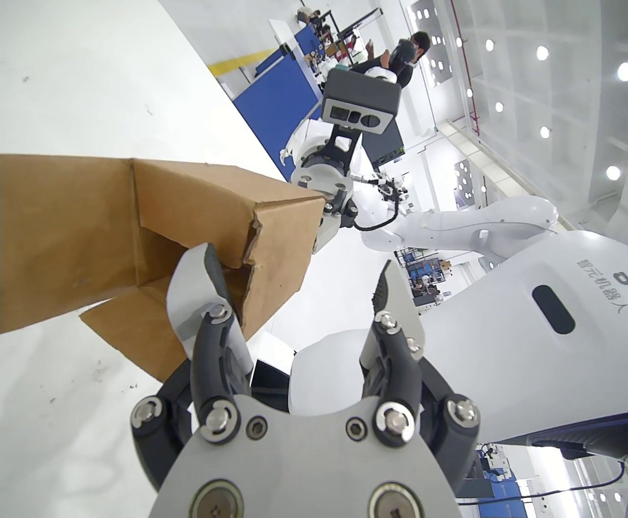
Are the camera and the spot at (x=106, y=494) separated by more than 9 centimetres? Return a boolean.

True

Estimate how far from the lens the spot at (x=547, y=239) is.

33.3 centimetres

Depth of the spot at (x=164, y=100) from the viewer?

39.2 centimetres

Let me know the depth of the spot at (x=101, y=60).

30.6 centimetres

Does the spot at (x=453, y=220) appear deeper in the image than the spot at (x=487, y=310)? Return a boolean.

True

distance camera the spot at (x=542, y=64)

364.0 centimetres

